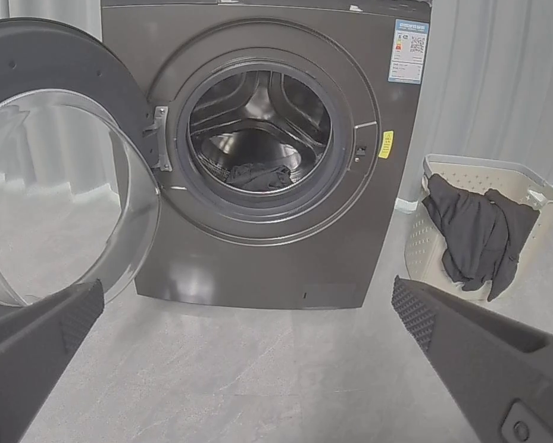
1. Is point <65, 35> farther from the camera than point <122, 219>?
no
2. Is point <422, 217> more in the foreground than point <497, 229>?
no
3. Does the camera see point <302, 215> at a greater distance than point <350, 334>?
no
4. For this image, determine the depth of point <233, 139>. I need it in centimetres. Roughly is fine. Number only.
86
